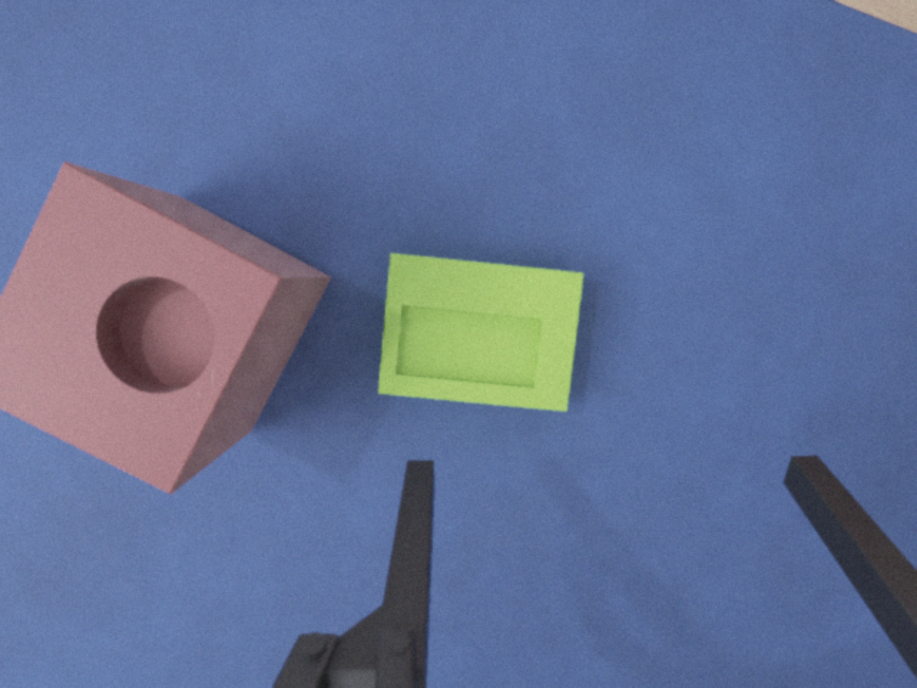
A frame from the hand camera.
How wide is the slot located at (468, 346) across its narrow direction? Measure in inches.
roughly 1.0 inches
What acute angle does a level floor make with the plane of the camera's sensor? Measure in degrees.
roughly 6°
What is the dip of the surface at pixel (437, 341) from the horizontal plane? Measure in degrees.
roughly 0°
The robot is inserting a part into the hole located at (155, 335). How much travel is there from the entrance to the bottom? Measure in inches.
roughly 0.5 inches
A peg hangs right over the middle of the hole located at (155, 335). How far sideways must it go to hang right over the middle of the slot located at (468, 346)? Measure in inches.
roughly 3.5 inches
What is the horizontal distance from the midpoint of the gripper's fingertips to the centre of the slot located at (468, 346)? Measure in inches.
roughly 1.7 inches
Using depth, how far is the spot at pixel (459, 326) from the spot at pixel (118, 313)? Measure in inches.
roughly 4.3 inches
